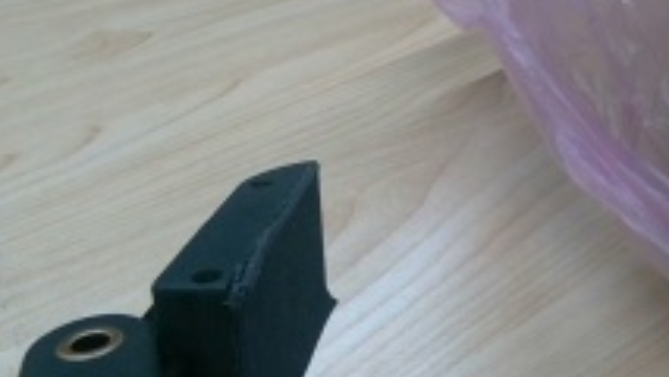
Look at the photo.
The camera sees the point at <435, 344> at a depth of 21.9 cm.
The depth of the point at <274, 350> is 8.6 cm.
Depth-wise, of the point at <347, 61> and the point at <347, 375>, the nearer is the point at <347, 375>.
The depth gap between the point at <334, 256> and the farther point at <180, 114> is 6.6 cm.
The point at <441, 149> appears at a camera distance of 29.0 cm.
